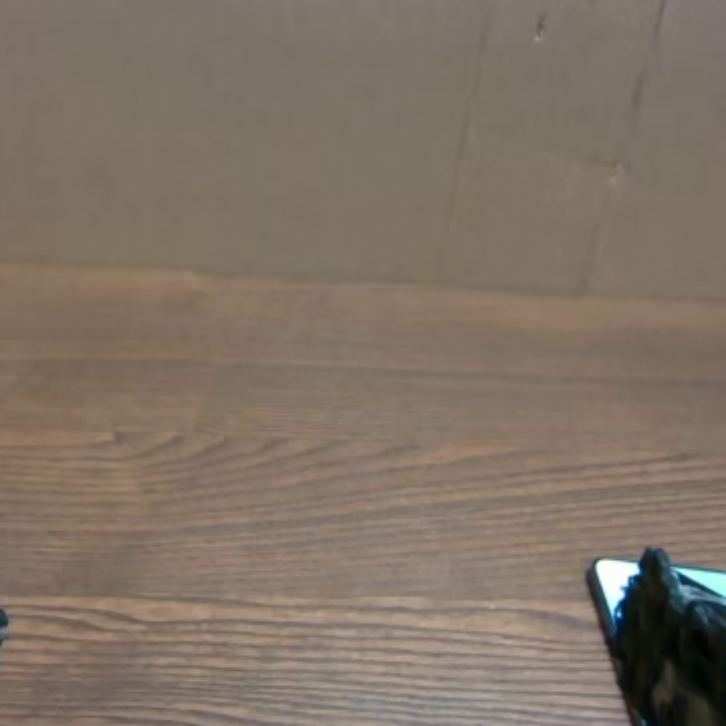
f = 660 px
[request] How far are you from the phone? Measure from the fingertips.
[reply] 271 millimetres
